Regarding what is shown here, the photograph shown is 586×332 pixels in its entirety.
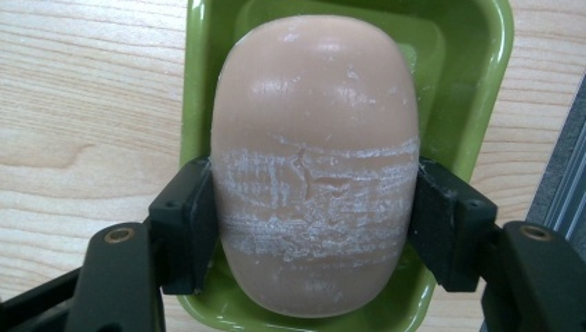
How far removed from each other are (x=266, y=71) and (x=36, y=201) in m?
0.139

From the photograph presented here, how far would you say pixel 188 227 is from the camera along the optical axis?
0.066 metres

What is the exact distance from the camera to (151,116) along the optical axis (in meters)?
0.127

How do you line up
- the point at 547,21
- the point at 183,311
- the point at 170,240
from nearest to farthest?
the point at 170,240
the point at 547,21
the point at 183,311

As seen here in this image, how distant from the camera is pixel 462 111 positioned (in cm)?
9.3

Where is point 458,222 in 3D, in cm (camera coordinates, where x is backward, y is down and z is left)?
(-6.9, 1.3, -3.8)

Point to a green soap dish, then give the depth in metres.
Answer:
(485, 83), 0.086 metres

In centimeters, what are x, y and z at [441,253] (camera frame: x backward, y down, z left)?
(-7.4, 2.2, -3.7)

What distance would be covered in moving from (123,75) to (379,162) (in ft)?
0.360

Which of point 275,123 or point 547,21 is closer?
point 275,123

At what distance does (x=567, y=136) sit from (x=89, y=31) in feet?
3.528

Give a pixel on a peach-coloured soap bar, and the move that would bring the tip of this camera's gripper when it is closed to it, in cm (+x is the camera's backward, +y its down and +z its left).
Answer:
[314, 158], offset (4.2, -0.8, 0.4)

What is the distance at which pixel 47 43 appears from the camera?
12.2 centimetres

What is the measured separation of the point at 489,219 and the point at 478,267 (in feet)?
0.041

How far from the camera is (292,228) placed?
0.247 feet

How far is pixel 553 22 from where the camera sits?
115 mm

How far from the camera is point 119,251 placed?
0.060 m

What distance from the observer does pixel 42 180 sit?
5.35 inches

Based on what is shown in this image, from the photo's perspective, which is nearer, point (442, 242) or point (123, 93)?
point (442, 242)
